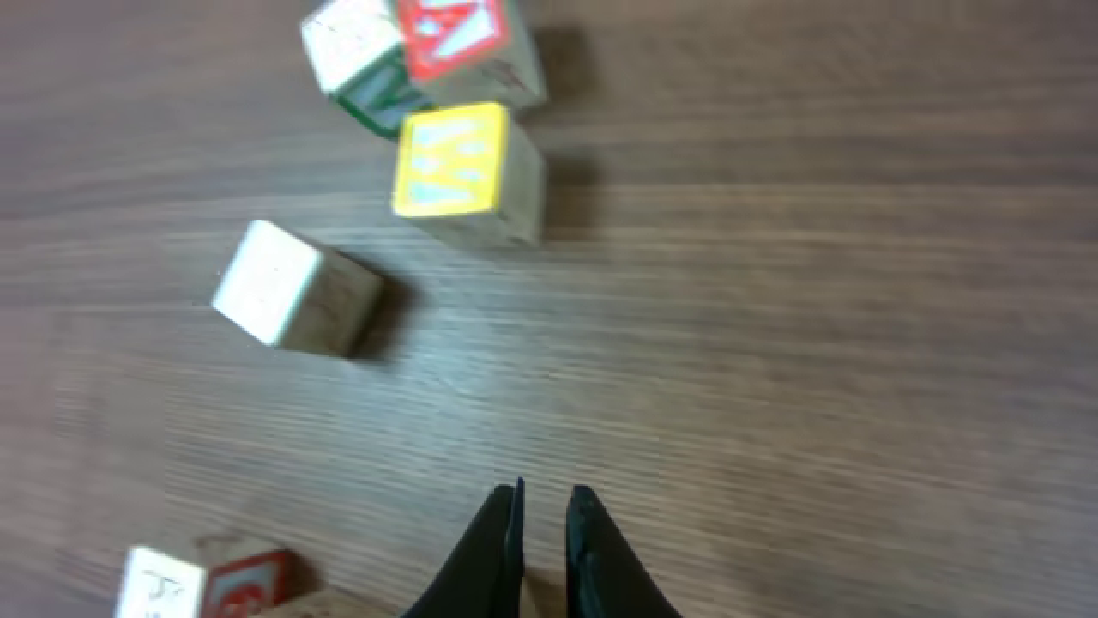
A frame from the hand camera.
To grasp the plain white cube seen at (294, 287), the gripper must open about 4.3 cm.
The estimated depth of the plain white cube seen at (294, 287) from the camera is 15.6 cm.
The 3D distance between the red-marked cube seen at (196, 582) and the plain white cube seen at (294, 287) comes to 8.4 cm.
